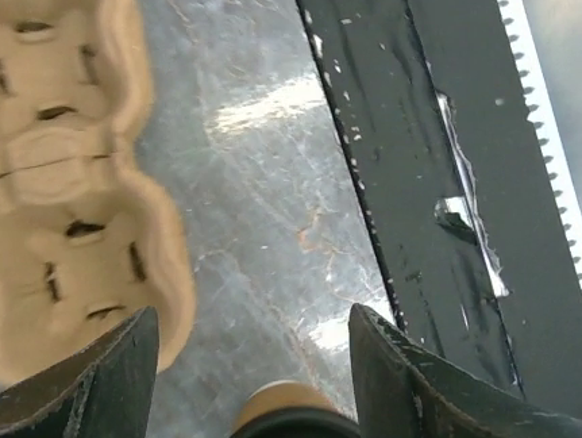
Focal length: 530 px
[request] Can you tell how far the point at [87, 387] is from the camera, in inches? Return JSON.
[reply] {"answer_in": 3.4}
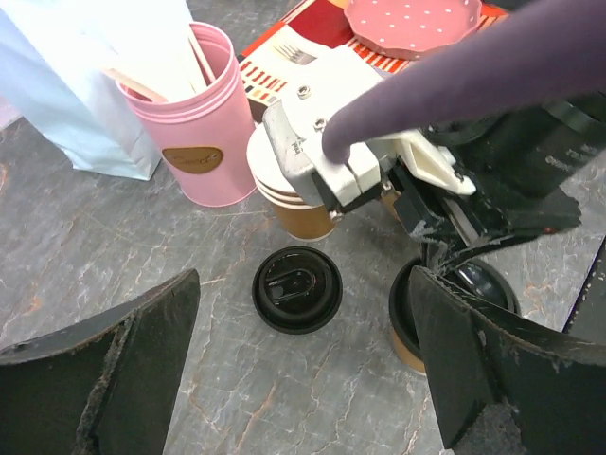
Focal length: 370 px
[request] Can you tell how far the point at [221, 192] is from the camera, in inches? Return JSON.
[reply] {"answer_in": 15.9}
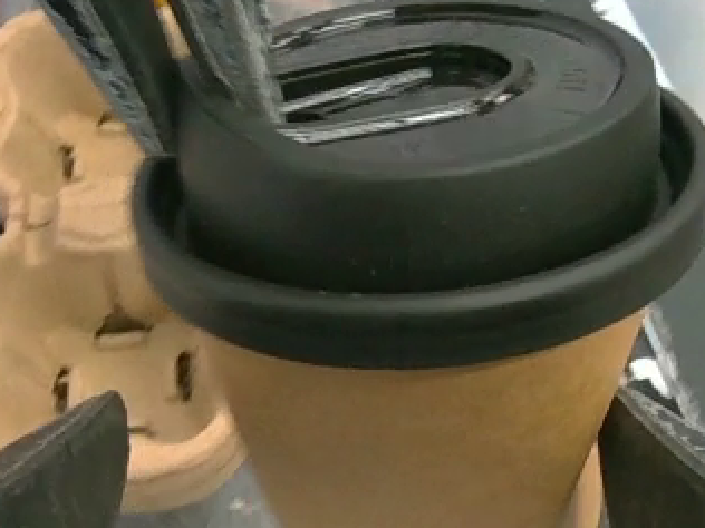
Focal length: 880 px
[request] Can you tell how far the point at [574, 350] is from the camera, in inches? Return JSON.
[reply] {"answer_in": 4.3}
